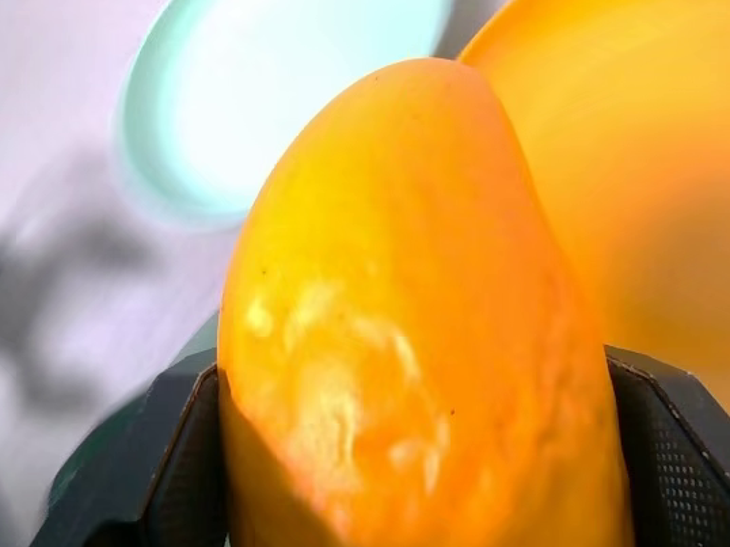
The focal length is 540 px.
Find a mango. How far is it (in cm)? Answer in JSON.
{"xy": [428, 487], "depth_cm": 5.9}
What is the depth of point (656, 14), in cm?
19.4
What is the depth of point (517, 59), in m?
0.21
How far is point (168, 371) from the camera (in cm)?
7.8
